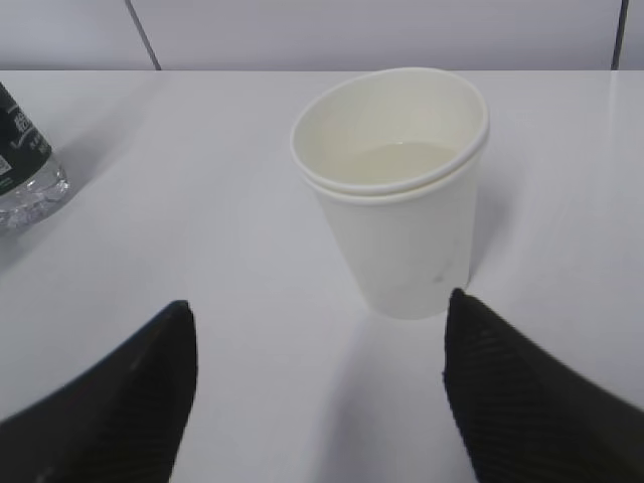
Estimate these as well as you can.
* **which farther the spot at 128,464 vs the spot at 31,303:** the spot at 31,303
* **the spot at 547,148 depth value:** 0.28m
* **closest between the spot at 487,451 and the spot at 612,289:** the spot at 487,451
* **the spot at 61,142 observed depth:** 0.43m
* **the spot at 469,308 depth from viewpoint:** 0.11m
